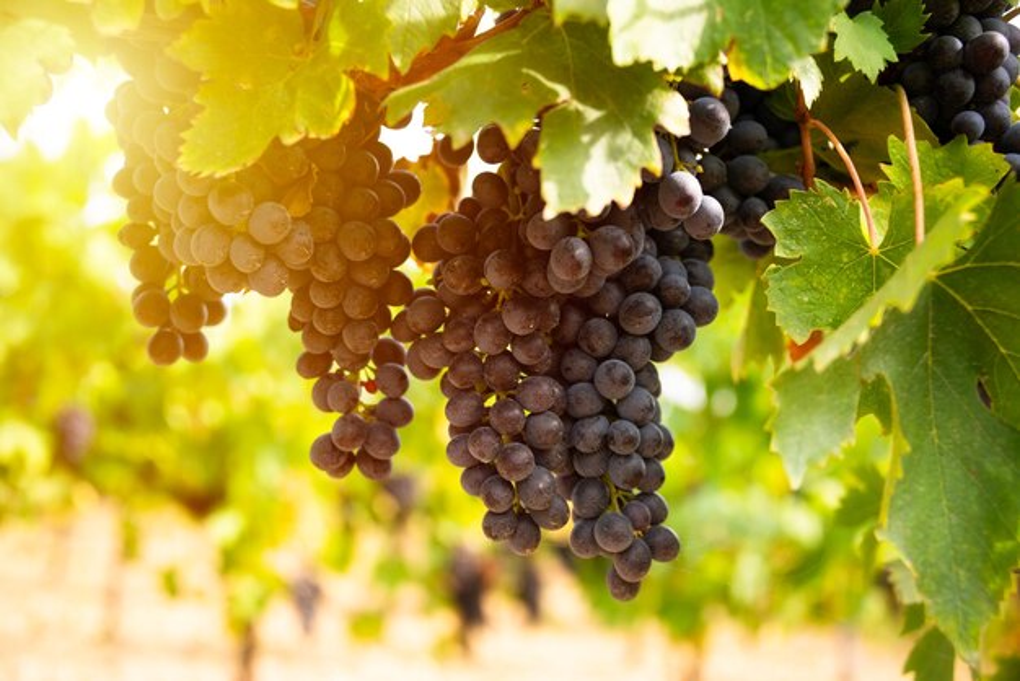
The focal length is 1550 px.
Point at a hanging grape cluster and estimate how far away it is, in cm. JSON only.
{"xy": [274, 251], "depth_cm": 53.5}
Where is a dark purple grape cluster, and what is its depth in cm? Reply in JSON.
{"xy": [564, 347], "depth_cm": 54.2}
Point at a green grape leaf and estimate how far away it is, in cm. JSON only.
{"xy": [569, 98], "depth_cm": 47.5}
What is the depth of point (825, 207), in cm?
50.6
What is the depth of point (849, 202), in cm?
50.9
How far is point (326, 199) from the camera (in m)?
0.540
